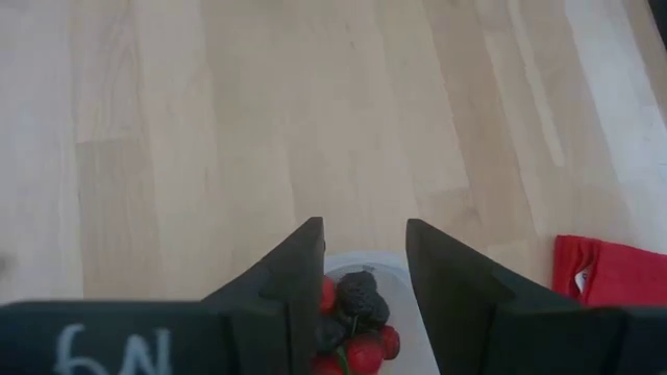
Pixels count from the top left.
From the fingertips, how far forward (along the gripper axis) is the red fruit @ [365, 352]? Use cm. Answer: 5.1 cm
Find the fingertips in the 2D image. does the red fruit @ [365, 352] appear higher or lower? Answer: lower
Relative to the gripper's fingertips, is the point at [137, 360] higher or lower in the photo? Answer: lower
